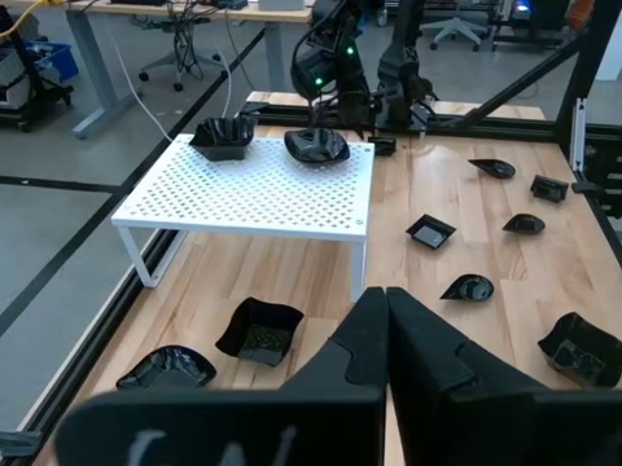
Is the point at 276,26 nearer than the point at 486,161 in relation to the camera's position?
No

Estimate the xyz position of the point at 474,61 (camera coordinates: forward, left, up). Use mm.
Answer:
(3430, -1385, 1451)

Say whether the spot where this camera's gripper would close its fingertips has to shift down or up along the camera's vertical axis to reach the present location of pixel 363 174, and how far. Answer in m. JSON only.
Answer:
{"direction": "up", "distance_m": 0.105}

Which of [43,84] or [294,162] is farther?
[43,84]

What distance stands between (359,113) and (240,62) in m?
2.998

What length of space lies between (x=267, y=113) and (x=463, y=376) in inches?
40.07

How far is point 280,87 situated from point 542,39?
8.795 ft

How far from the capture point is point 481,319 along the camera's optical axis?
1.840 ft

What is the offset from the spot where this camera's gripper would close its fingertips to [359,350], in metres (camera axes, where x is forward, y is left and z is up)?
(-0.038, 0.012, 0.000)

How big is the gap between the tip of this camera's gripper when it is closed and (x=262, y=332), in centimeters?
45.4

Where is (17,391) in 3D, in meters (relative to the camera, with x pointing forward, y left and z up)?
(1.451, 0.957, -0.521)

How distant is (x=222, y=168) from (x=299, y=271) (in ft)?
0.624

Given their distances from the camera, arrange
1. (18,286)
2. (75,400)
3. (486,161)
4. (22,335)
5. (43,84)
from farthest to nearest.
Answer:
(43,84)
(18,286)
(22,335)
(486,161)
(75,400)

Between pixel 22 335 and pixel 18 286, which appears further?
pixel 18 286

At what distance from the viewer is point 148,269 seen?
635mm

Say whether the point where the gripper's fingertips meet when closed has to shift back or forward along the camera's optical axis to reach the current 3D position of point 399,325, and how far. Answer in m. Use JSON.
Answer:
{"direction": "back", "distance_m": 0.024}

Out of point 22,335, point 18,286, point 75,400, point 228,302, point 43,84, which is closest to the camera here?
point 75,400

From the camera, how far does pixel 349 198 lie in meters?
0.558

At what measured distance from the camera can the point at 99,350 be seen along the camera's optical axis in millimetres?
551

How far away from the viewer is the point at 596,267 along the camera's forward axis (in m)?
0.619

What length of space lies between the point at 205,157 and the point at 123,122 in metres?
2.573

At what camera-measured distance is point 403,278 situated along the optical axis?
2.053 ft

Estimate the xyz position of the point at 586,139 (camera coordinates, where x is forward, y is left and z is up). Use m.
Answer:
(0.879, -0.613, 0.210)

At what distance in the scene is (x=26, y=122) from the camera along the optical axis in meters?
2.808

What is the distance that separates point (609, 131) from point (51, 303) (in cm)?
196.1

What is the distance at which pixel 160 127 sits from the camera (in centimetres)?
278.5

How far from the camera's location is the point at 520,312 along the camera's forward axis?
564 mm
